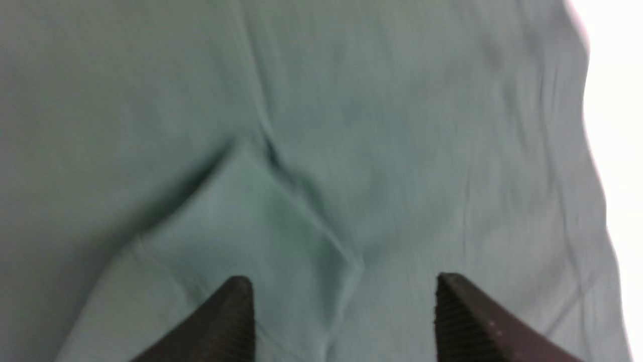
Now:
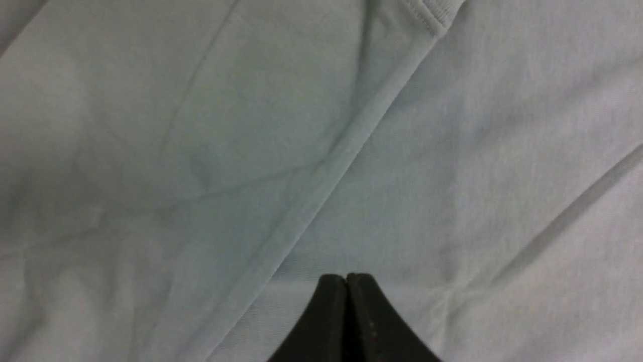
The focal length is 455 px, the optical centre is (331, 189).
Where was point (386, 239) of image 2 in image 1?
out of view
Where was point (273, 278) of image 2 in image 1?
out of view
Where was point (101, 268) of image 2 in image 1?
out of view
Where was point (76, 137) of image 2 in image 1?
out of view
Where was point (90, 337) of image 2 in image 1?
out of view
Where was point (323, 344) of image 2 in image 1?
on the gripper
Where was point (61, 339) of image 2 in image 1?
out of view
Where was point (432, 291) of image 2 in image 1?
out of view
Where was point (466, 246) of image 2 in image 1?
out of view
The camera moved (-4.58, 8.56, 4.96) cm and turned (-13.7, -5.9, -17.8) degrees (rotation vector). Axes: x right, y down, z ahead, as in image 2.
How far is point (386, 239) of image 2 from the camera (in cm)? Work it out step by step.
In image 1: out of view, so can't triangulate
Depth by eye: about 21.4 cm
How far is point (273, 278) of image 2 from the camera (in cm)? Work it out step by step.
In image 1: out of view, so can't triangulate
Depth by eye: about 22.4 cm
